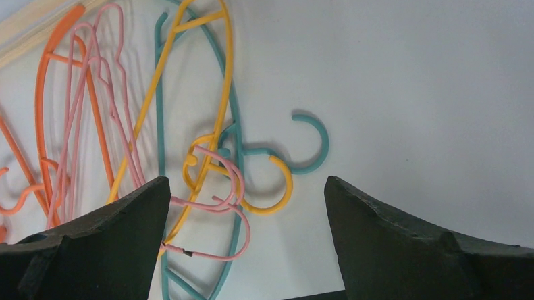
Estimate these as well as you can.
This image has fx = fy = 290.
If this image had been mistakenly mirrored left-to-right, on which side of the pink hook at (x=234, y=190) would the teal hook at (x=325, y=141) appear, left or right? left
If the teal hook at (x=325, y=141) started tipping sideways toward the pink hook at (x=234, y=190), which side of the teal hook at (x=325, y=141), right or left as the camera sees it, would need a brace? left
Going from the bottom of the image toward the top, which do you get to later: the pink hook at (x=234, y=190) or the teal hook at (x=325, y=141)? the teal hook
